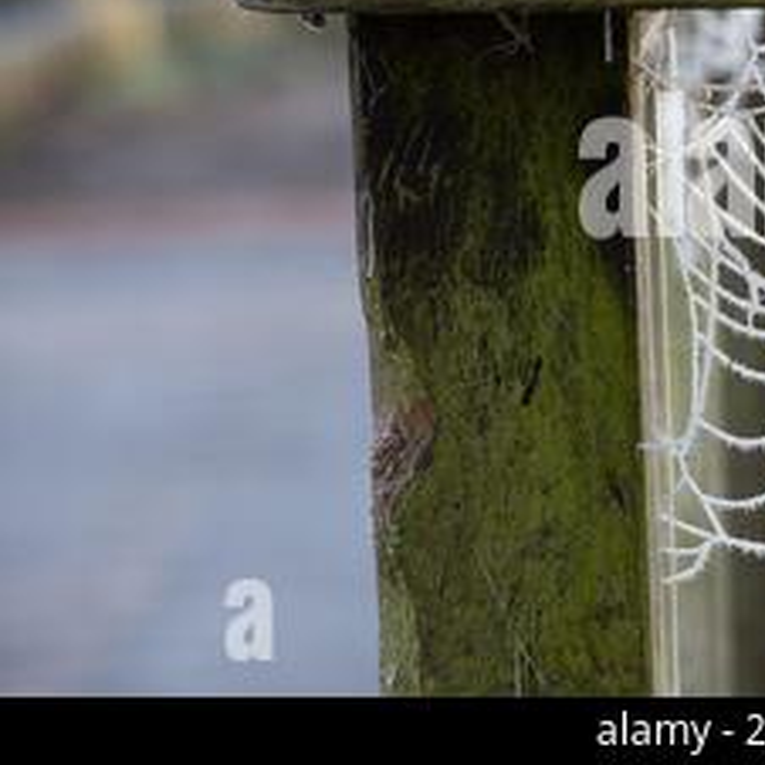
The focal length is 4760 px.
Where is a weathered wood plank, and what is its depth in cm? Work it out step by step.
Pixel: (495, 363)
Endpoints: (468, 18), (529, 688)
Size in the image = sqrt((529 - 468)^2 + (688 - 18)^2) = 673 px
Real size: about 16.5 cm
Depth = focal length * real size / size in the image = 4760 * 16.5 / 673 = 116.7 cm
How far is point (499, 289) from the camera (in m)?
1.16
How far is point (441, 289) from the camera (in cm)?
116.1
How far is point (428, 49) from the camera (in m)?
1.15
